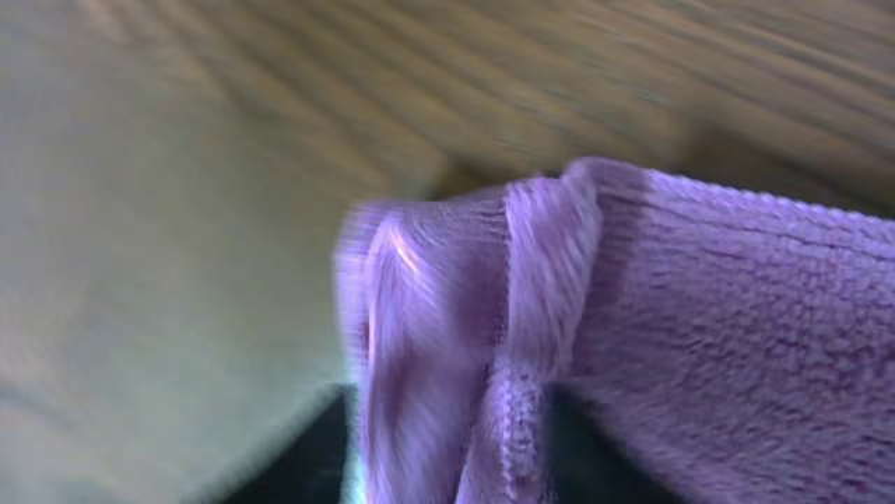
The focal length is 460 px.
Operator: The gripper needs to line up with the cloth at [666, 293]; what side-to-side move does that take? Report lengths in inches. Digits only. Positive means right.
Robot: 2.3
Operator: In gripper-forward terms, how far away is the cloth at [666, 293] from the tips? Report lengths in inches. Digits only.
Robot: 1.2
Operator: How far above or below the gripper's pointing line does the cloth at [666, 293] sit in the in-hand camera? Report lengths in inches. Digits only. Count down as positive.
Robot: -0.5
